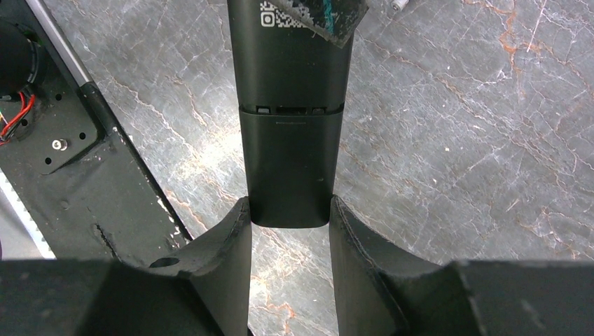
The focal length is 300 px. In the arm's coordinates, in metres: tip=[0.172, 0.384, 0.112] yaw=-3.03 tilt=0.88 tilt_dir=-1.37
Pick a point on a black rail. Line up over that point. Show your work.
Black rail: pixel (63, 161)
Spot straight below the gripper: (292, 203)
Error right in the image ≈ -0.214 m
Error up in the image ≈ 0.023 m
Image right, in the arm's axes = (cos(yaw), sin(yaw)) = (cos(-3.03), sin(-3.03)) = (-0.994, -0.111)
Image up, in the arm's axes = (-sin(yaw), cos(yaw)) = (0.111, -0.994)
Move = error right · image right + error up · image up = -0.214 · (-0.994, -0.111) + 0.023 · (0.111, -0.994) = (0.215, 0.001) m
Target = tip + move = (0.172, 0.384) + (0.215, 0.001) = (0.387, 0.385) m
Length of the move = √(0.215² + 0.001²) = 0.215 m
Lined up before the move (within 0.02 m)? 0.215 ≥ 0.02, so no
